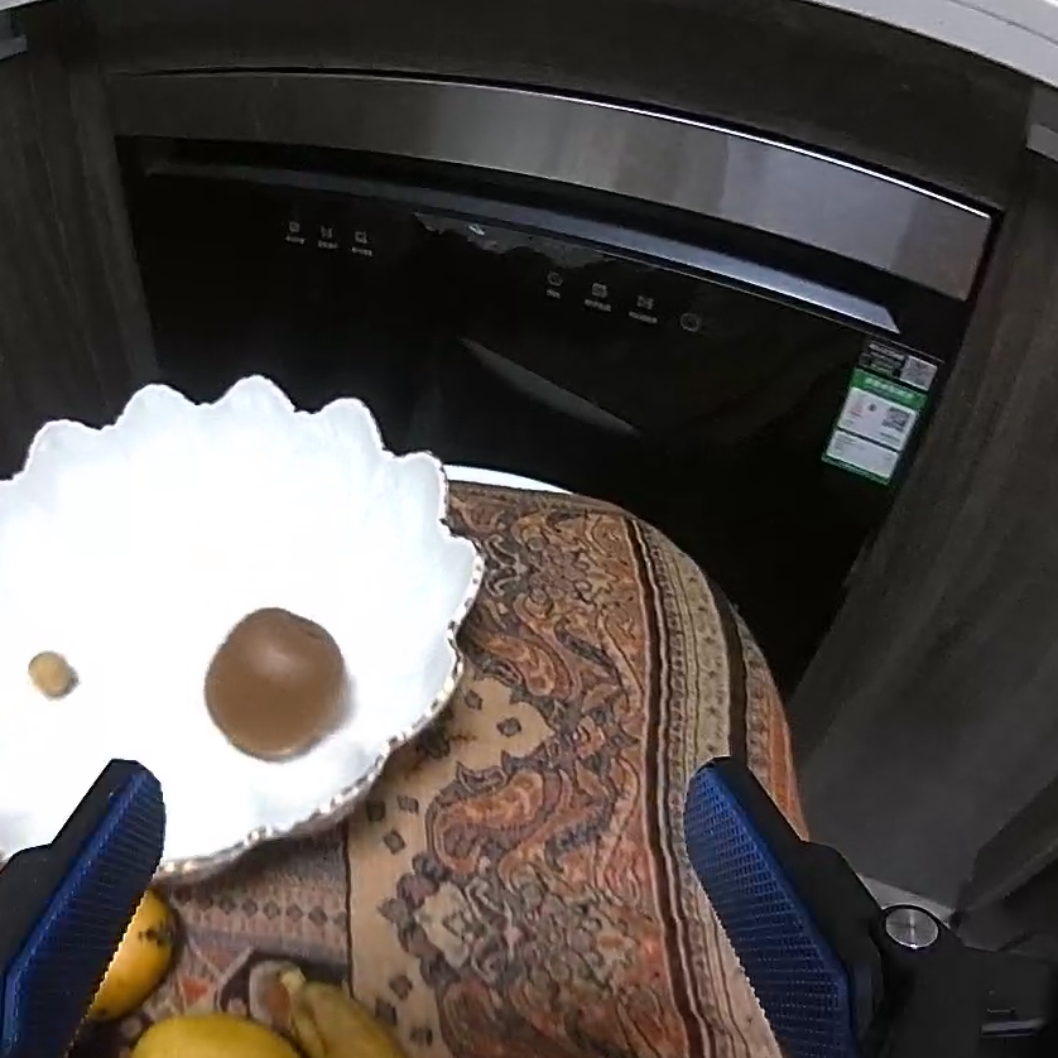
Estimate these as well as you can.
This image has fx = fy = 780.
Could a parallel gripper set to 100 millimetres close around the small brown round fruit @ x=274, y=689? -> yep
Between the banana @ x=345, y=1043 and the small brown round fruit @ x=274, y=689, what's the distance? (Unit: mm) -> 147 millimetres
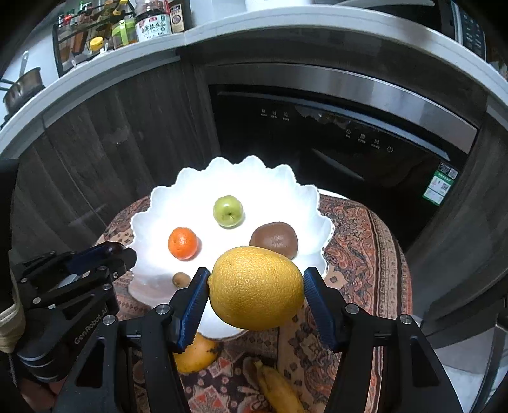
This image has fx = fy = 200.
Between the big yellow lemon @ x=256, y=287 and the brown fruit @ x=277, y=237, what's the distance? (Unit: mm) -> 147 millimetres
